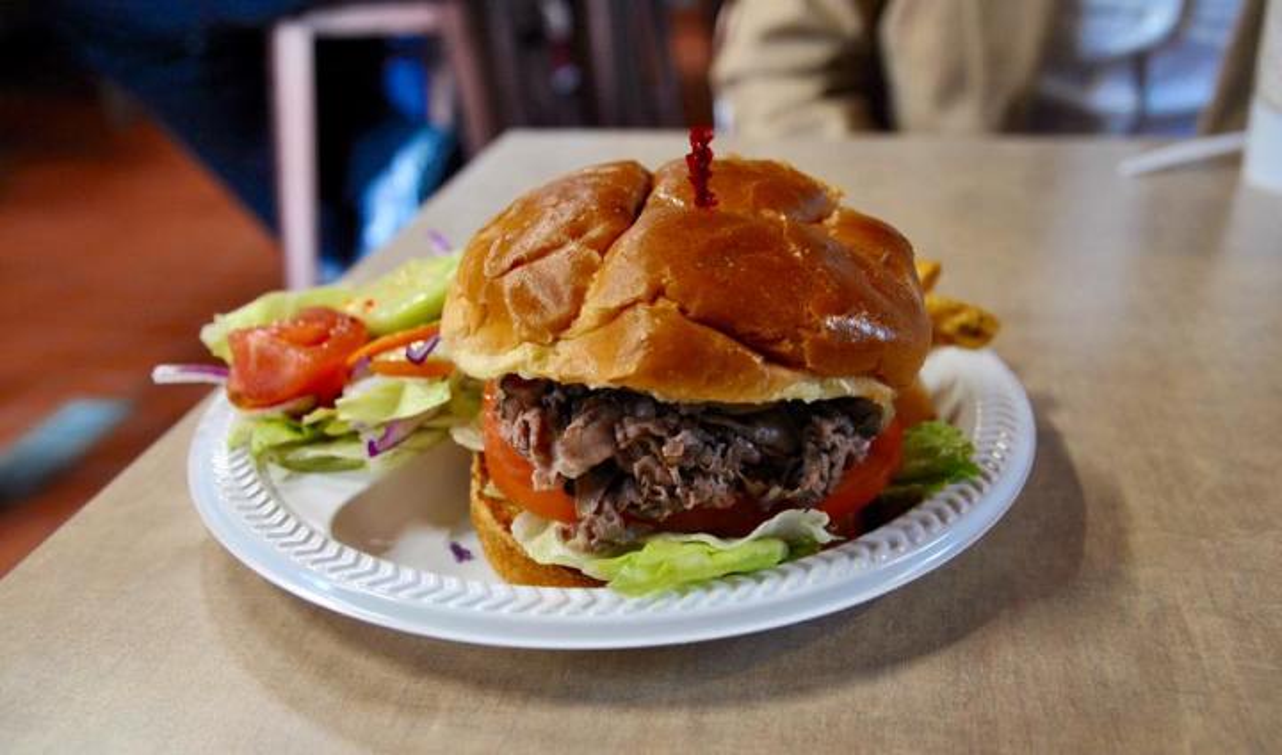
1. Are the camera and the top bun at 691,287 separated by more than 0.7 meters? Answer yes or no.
no
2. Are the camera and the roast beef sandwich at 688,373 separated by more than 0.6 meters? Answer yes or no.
no
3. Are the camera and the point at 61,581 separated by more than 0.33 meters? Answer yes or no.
yes
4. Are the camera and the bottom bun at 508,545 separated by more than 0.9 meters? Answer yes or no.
no
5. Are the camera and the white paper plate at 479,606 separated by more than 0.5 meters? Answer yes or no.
no
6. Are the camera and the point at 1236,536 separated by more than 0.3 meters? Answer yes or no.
yes
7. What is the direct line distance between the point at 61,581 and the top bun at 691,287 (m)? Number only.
0.192
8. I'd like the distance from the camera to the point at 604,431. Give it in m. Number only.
0.415
